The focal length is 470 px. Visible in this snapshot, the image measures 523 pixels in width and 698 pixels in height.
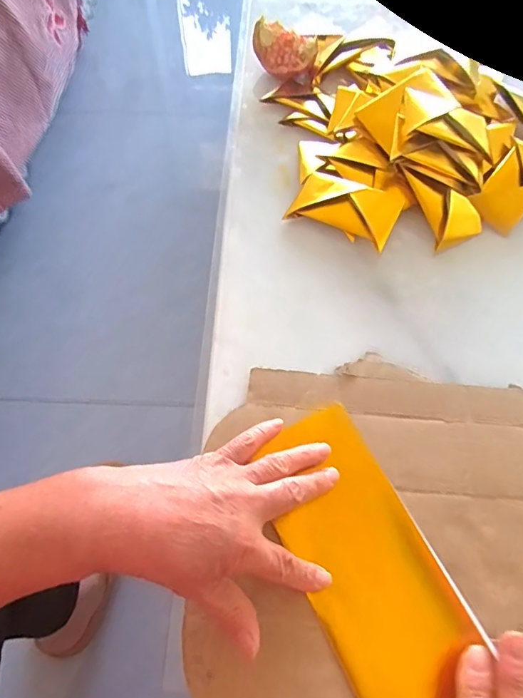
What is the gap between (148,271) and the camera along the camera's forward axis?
0.991 metres

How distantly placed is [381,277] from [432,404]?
13.5 cm

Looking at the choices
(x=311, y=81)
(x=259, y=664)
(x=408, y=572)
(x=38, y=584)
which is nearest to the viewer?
(x=38, y=584)

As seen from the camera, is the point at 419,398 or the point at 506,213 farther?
the point at 506,213

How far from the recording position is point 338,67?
58.4 centimetres

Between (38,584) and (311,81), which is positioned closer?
(38,584)

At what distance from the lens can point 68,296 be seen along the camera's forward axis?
3.135ft

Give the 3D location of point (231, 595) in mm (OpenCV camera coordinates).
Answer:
(-18, 152, 291)

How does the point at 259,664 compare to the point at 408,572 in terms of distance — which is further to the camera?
the point at 408,572

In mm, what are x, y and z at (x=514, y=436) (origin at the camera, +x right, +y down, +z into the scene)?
(201, 69, 372)

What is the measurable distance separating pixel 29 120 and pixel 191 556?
106.0cm

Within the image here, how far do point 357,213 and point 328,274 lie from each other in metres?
0.074

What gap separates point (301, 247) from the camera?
46.5 cm

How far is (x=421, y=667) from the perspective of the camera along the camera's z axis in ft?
1.039

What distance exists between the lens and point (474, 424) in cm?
37.7

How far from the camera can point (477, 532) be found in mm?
344

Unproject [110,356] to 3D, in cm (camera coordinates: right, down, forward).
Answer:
(-29.1, 1.4, 90.7)

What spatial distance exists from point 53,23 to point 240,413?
1169 millimetres

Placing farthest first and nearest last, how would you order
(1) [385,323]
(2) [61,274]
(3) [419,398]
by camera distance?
1. (2) [61,274]
2. (1) [385,323]
3. (3) [419,398]

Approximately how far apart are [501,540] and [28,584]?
12.31 inches

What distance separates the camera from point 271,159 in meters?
0.519

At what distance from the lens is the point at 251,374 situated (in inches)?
15.56

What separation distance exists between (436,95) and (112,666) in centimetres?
87.5
